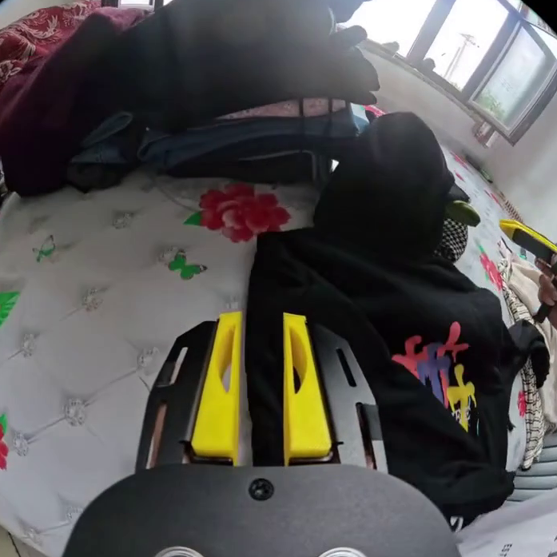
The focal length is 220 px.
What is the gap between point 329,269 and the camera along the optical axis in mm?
351

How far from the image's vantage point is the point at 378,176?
379 mm

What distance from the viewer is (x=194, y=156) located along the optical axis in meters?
0.366

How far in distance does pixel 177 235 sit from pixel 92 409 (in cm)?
30.0

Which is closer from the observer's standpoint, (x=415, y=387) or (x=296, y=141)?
(x=415, y=387)

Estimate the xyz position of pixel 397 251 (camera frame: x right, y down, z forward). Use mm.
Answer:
(235, -60, 415)

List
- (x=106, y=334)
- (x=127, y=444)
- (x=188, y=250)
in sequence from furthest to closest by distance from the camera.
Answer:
(x=188, y=250) > (x=106, y=334) > (x=127, y=444)

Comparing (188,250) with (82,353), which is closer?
(82,353)

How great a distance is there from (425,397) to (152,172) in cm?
68.5

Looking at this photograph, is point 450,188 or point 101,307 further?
point 450,188

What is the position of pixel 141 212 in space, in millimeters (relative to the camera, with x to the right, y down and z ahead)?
(-255, -134, 371)

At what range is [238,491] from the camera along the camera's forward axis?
0.037m

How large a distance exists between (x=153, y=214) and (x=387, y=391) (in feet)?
1.611

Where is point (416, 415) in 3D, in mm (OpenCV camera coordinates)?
(215, 196, 261)

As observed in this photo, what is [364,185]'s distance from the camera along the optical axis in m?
0.385

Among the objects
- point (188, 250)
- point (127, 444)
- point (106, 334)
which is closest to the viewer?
point (127, 444)

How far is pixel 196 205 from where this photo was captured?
0.406 metres

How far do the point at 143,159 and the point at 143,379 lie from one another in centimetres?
36.1

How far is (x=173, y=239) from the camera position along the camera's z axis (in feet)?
1.167

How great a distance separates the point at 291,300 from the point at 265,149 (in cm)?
31.2

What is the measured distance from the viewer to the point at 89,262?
29.6 centimetres

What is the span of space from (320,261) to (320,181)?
242mm

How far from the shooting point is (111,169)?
0.363 metres
